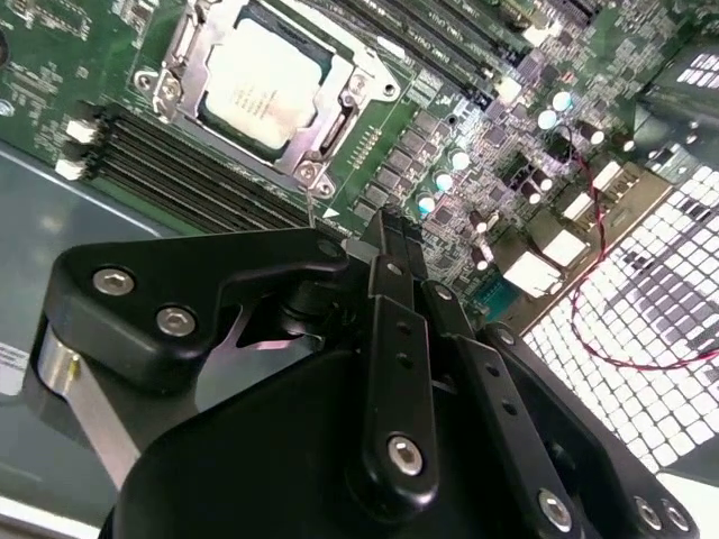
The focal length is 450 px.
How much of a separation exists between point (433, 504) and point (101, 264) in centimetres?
6.5

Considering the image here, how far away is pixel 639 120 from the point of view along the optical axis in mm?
202

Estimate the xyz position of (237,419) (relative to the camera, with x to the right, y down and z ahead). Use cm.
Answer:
(-1.7, 2.2, 6.5)

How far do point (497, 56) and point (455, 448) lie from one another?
0.166 metres

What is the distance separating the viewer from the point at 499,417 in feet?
0.255

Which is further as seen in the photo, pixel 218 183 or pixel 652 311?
pixel 218 183

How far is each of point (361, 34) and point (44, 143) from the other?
16.0cm

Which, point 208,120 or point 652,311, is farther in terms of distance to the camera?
point 208,120

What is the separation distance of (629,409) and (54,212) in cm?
24.7

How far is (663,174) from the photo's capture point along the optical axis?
187mm

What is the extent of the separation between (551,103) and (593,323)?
3.79 inches

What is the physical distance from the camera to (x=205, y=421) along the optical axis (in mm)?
63

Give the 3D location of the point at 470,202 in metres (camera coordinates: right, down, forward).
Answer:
(0.056, -0.032, 0.224)

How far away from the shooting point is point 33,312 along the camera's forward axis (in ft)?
0.517

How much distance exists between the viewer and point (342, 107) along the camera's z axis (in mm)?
198

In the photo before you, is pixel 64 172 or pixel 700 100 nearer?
pixel 700 100

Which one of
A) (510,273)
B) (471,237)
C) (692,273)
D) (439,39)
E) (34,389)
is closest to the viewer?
(34,389)

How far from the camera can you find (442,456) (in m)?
0.074

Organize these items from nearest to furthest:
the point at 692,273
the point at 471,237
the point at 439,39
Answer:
the point at 692,273 < the point at 439,39 < the point at 471,237

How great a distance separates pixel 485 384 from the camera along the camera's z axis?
85 mm

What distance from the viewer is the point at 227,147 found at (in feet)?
0.692

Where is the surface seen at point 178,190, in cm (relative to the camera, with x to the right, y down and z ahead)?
(-8.9, -3.8, 22.1)

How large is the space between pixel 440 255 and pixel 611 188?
0.086 m
